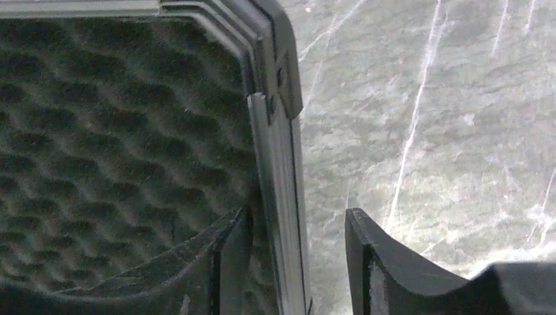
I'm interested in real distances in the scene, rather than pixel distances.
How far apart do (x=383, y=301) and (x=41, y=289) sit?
0.231 meters

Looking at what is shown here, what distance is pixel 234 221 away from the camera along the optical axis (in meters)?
0.126

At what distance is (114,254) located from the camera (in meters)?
0.196

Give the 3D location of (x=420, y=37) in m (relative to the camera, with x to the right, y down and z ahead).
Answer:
(0.101, -0.085, 0.261)

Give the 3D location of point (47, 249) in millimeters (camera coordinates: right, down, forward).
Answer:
(-121, 49, 208)

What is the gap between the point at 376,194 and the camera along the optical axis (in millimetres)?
255

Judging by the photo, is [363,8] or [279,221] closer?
[279,221]

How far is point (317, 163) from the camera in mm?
268

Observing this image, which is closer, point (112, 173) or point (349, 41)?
point (112, 173)

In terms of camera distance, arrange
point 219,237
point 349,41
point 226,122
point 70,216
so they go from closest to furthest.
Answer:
point 219,237 → point 226,122 → point 70,216 → point 349,41

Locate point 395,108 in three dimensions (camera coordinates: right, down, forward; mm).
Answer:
(82, -34, 259)

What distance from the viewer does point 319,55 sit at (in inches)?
10.96

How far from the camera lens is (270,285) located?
17.8 centimetres

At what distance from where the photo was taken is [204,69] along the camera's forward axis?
4.63 inches

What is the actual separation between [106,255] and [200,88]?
120mm

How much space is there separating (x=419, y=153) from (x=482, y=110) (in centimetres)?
5.1

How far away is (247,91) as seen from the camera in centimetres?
10.6

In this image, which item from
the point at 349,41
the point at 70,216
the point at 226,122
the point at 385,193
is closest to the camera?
the point at 226,122

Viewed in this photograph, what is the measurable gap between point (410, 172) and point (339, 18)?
12.4 cm

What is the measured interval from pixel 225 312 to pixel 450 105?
0.210 m

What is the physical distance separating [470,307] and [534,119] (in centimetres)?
24.9

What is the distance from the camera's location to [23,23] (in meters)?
0.125

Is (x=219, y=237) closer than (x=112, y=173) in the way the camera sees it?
Yes
